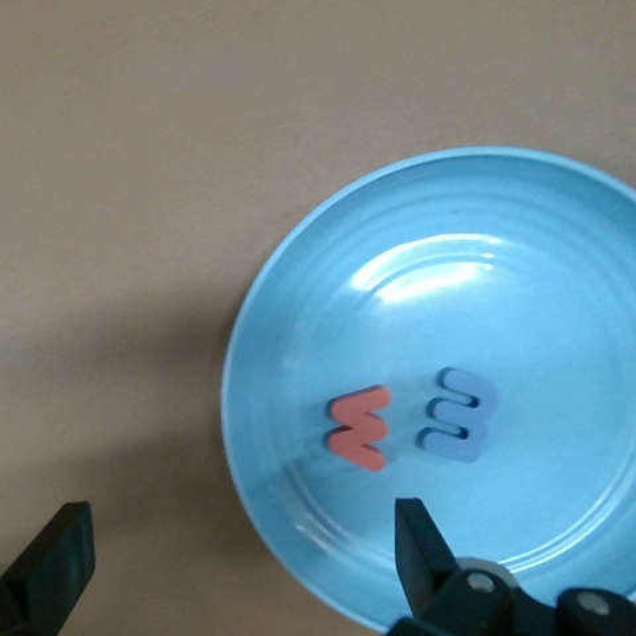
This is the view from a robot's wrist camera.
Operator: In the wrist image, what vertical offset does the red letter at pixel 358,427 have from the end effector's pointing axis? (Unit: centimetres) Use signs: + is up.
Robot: +0.9
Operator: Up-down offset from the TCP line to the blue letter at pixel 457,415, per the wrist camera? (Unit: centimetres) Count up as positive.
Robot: +1.5
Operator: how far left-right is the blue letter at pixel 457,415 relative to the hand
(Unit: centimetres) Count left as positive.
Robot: -8.5
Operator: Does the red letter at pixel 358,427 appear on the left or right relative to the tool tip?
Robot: right
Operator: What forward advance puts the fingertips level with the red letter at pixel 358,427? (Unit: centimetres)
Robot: 5.0
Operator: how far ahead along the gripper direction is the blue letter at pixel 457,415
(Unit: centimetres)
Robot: 4.8
